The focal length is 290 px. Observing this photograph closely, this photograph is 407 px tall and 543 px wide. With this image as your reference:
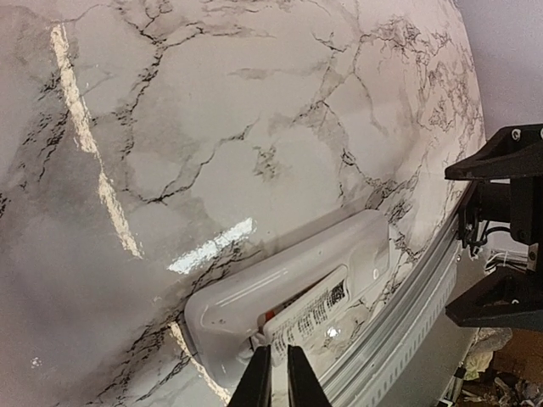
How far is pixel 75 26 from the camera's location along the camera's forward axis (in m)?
0.070

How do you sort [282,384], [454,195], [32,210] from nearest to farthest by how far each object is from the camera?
1. [32,210]
2. [282,384]
3. [454,195]

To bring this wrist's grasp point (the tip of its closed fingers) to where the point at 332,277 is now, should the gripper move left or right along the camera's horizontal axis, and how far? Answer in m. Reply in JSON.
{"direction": "right", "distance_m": 0.024}

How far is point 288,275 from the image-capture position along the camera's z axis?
4.71 inches

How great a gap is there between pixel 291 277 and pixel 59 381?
0.352ft

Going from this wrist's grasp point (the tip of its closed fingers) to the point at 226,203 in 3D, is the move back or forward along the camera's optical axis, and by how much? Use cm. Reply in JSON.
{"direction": "forward", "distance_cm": 2.5}

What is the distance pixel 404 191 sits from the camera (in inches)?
8.54

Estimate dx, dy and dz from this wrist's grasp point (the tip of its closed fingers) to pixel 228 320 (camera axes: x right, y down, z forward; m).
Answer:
(-0.019, -0.012, 0.007)

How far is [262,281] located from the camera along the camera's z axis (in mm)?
113

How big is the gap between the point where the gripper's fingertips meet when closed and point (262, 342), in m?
0.011

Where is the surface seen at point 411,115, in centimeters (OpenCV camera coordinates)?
(11.6, -8.1, 22.0)

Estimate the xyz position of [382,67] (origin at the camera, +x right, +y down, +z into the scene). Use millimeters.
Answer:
(79, -107, 188)

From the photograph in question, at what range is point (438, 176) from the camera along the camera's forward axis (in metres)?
0.269

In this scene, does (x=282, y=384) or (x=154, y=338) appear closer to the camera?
(x=154, y=338)

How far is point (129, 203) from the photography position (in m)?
0.093

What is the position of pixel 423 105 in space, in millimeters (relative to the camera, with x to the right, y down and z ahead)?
(140, -100, 238)

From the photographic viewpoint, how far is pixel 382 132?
0.190 metres

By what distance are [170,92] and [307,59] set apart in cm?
7.9

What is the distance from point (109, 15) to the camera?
3.02 inches

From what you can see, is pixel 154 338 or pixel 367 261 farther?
pixel 367 261

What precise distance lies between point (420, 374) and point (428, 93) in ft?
1.176

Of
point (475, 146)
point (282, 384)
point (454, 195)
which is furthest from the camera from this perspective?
point (475, 146)

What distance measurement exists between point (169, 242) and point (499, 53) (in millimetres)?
631

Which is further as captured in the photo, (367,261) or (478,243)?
(478,243)

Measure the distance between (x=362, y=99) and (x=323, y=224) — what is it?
0.286ft

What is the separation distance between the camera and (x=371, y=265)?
0.155 m

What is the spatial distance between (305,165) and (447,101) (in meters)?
0.263
